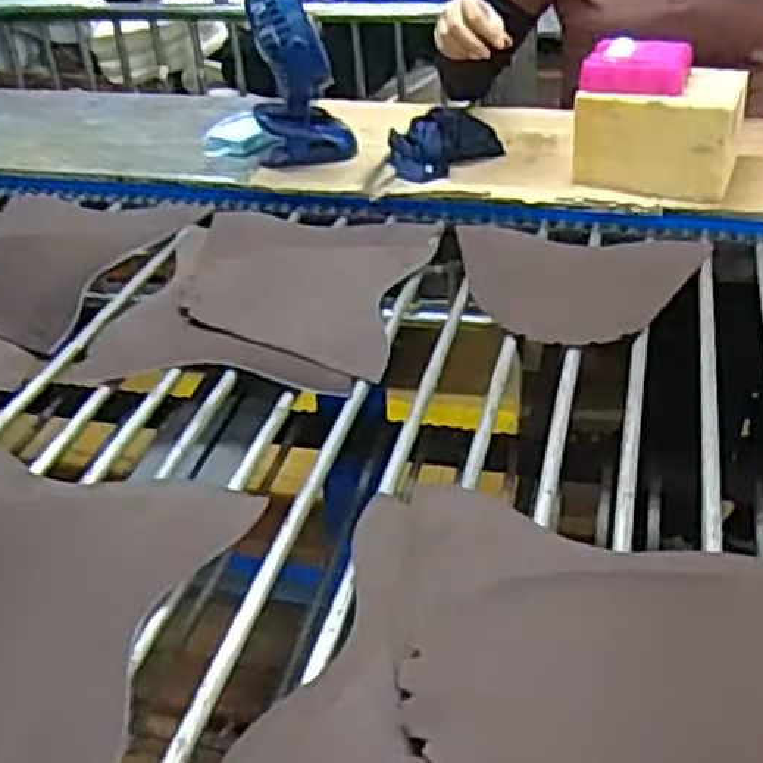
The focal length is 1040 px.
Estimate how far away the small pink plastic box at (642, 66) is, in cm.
115.8
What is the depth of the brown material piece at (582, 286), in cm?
103.9
